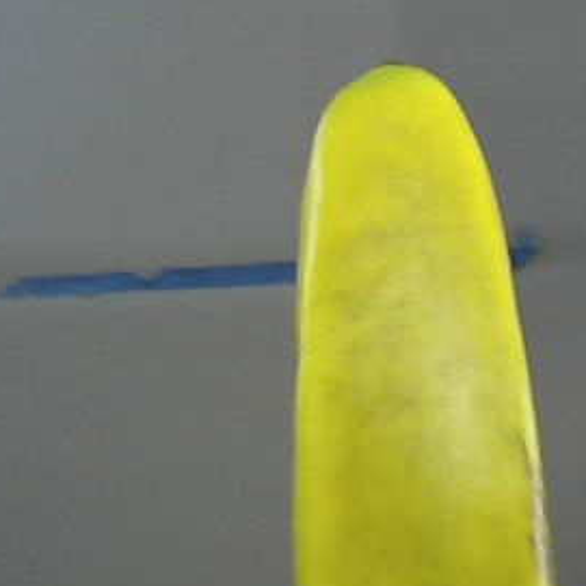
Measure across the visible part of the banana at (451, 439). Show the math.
True size ~ 3.2 cm
Endpoints: (298, 454), (534, 431)
Size in the image = sqrt((534 - 298)**2 + (454 - 431)**2) = 237 px
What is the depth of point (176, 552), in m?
0.433
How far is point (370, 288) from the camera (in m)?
0.136
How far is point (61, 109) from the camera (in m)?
0.494
